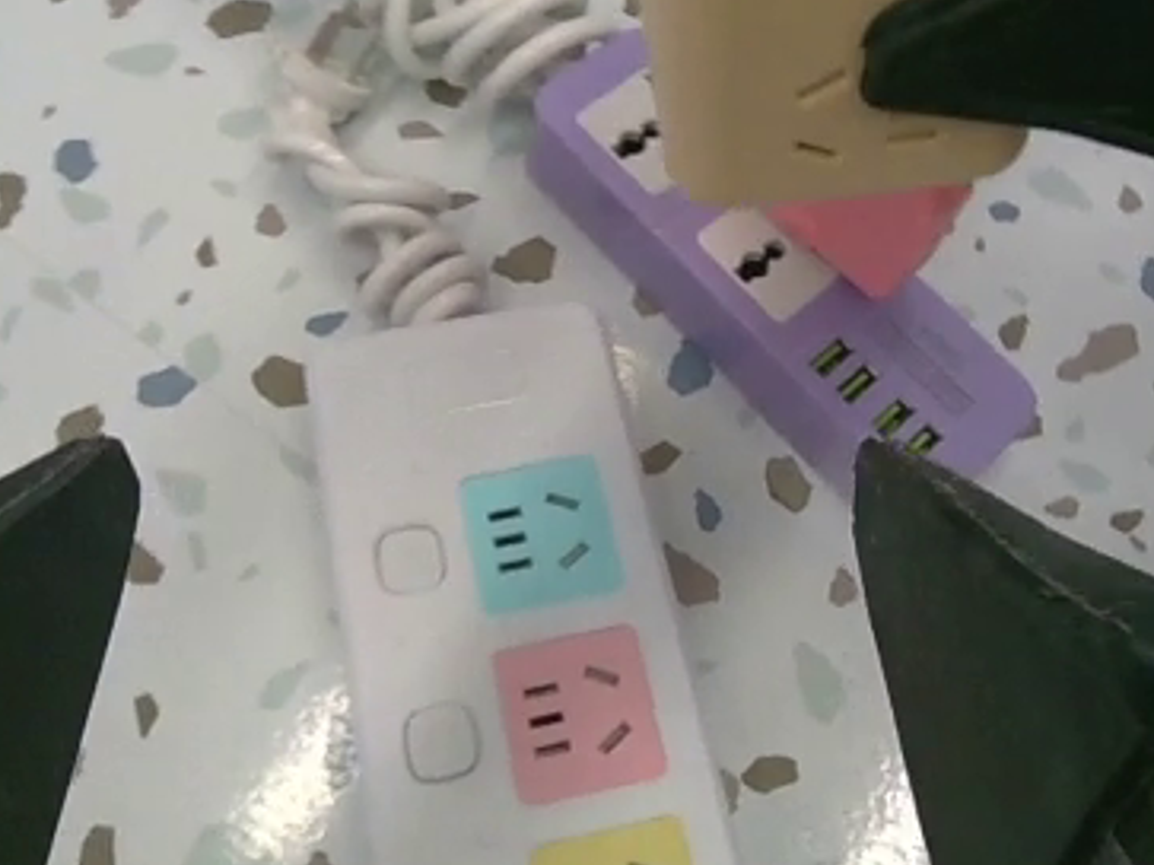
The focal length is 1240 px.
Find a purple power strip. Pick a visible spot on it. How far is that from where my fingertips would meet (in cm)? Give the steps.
Where the fingertips would meet: pixel (488, 466), depth ≈ 14.8 cm
Purple power strip: pixel (837, 364), depth ≈ 32.4 cm
Forward = object depth - fingertip depth = 32.4 - 14.8 = 17.6 cm
Right of the fingertips ≈ 8.1 cm
Down from the fingertips ≈ 0.2 cm
Straight-line distance = sqrt(forward^2 + right^2 + down^2) = sqrt(17.6^2 + 8.1^2 + 0.2^2) = 19.4 cm
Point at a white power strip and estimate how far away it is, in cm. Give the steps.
Location: (548, 825)
Edges: (354, 700), (684, 655)
Span in the image = sqrt((684 - 354)^2 + (700 - 655)^2) = 333 px
Real span ≈ 7.5 cm
Distance from the camera = focal length * real span / span in the image = 1240 * 7.5 / 333 = 27.9 cm
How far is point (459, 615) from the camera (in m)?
0.285
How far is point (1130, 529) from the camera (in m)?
0.339
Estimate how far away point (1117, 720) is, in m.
0.080
